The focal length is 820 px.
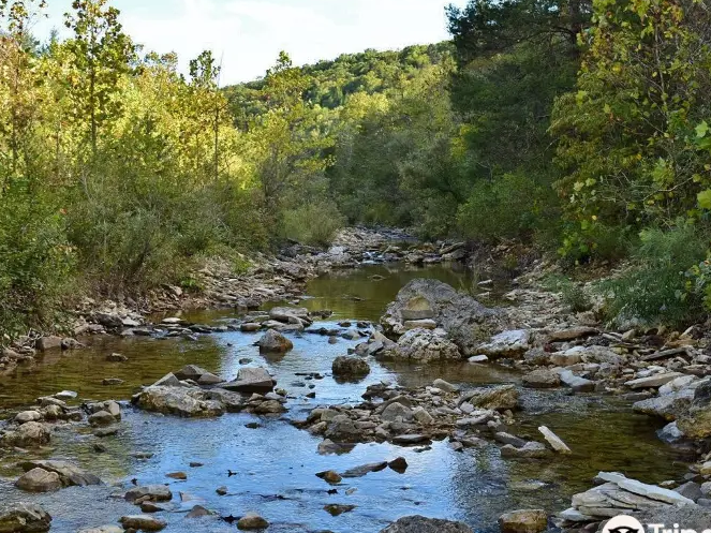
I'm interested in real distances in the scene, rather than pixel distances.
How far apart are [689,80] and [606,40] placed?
3.47 feet

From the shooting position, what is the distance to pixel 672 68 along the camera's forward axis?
788cm

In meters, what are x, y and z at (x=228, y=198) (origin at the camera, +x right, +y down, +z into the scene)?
(-4.08, -2.18, 26.42)

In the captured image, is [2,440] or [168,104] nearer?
[2,440]

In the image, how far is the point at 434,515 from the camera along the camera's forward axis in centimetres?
658

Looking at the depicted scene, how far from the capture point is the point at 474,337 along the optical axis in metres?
14.2

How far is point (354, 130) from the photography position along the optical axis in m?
63.2

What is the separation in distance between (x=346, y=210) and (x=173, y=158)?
31.4m

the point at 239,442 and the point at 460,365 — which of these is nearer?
the point at 239,442

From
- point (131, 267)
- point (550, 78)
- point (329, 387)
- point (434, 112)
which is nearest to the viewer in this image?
point (329, 387)

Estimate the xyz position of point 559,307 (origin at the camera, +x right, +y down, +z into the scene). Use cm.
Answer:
(423, 85, 1696)

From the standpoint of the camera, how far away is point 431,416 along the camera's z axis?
30.8ft

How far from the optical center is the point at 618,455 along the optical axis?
7970 mm

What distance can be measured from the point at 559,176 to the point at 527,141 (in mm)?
3660

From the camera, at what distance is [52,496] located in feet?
22.6

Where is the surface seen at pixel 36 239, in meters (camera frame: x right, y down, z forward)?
(-4.84, -0.41, 12.46)

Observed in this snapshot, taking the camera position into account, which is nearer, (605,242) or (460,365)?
(460,365)

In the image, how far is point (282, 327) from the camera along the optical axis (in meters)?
16.2

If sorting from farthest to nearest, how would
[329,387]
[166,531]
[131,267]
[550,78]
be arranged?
[550,78] > [131,267] > [329,387] > [166,531]

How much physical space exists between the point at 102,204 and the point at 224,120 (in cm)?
1252

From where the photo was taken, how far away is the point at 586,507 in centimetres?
627

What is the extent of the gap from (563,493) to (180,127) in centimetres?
2207

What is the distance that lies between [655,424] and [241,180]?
21458mm
